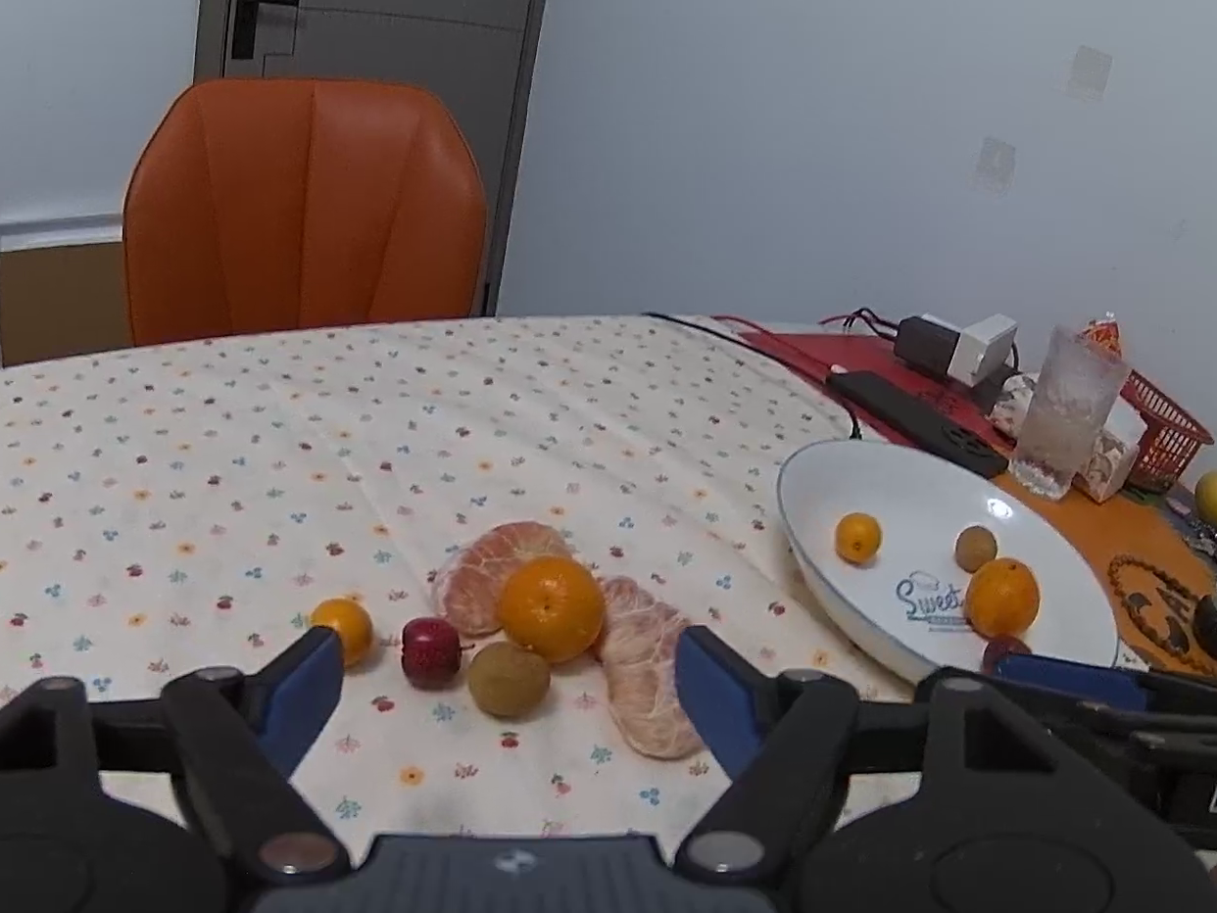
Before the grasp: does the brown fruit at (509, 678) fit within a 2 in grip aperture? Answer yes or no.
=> yes
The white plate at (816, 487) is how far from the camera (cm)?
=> 36.1 cm
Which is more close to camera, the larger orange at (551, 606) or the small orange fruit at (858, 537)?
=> the larger orange
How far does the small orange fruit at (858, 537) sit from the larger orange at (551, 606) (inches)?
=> 7.0 in
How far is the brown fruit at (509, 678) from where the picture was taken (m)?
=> 0.234 m
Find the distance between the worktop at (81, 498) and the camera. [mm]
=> 305 mm
